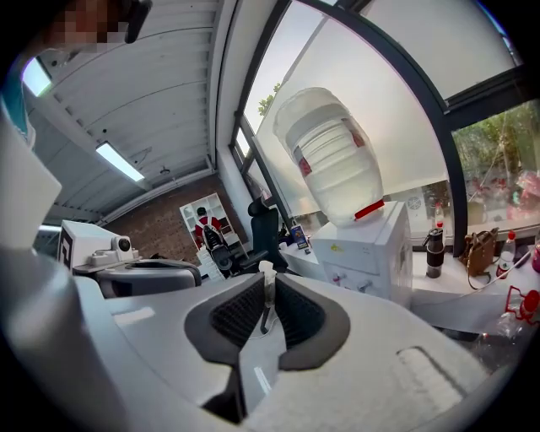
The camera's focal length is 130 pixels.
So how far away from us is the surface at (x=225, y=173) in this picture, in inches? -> Close to 102.5 in.
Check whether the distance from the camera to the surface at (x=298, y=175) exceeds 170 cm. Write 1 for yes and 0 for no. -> 0
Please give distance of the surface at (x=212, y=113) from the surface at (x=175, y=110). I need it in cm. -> About 54.3 cm.
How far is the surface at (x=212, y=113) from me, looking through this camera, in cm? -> It's about 155.0 cm away.
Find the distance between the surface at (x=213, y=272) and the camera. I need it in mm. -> Its depth is about 2361 mm.
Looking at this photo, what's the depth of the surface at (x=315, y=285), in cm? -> Maybe 7.4 cm.
